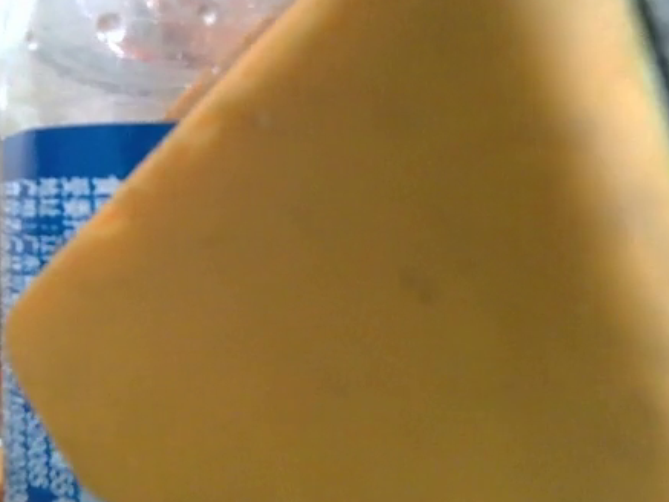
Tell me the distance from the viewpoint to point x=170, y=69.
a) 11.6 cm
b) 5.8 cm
b
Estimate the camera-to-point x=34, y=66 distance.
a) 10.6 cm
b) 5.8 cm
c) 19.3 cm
b
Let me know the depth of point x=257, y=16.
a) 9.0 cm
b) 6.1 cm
b
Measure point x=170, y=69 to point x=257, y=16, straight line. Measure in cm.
1.1 cm
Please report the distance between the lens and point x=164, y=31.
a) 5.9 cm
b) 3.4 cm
a
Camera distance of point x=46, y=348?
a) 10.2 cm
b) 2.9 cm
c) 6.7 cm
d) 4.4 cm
d
